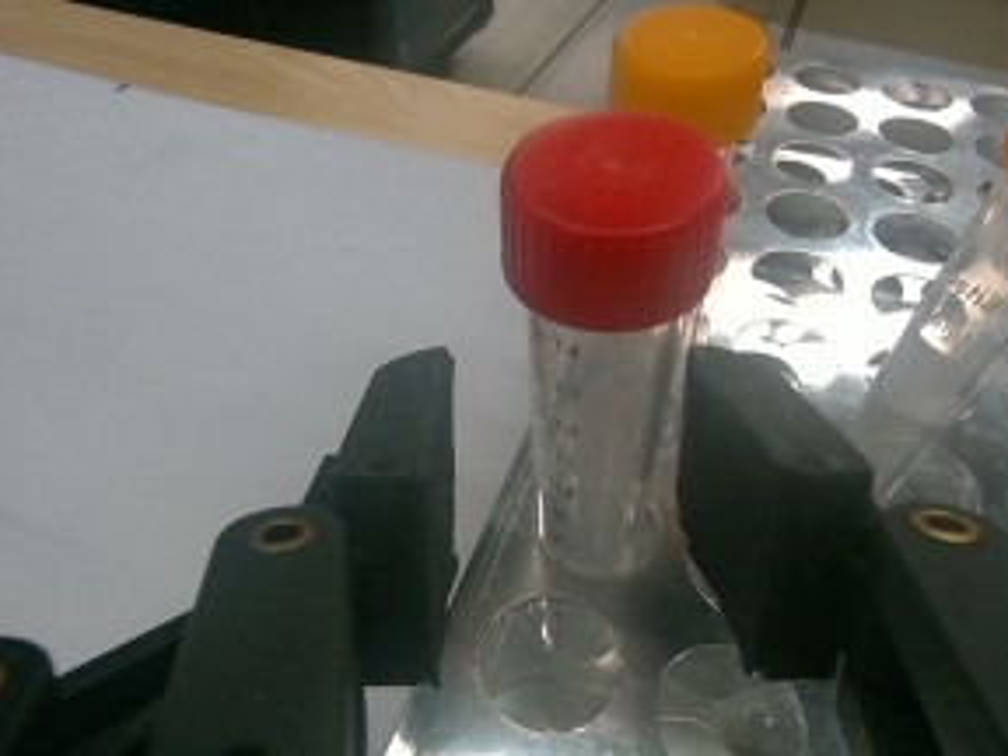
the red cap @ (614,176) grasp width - 1.7 cm.
